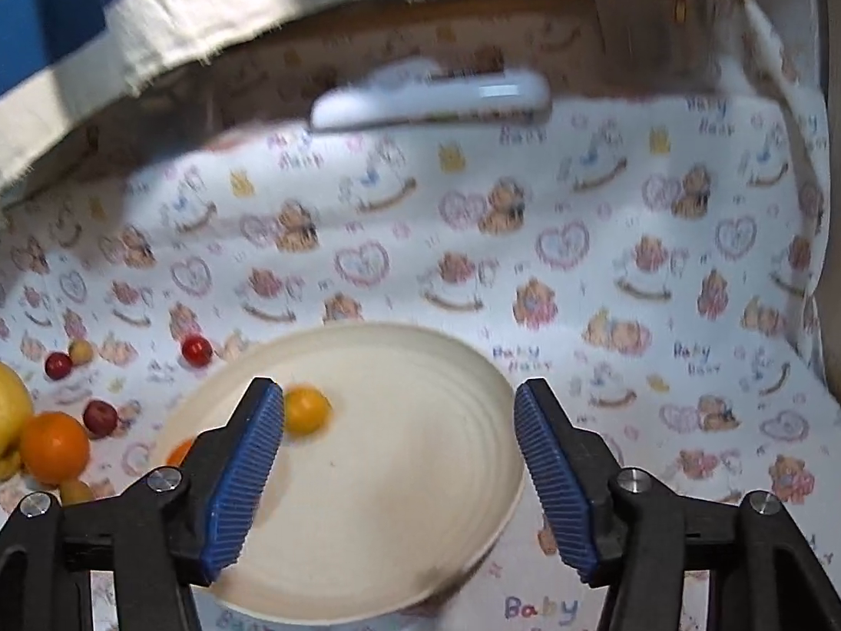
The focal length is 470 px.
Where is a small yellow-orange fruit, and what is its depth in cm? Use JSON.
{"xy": [306, 411], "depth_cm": 24.4}
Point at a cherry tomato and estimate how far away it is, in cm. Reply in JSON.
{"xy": [197, 350], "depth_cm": 32.1}
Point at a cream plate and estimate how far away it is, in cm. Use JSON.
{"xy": [401, 484], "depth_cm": 21.3}
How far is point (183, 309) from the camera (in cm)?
34.4
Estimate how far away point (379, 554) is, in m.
0.180
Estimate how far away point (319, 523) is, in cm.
19.9
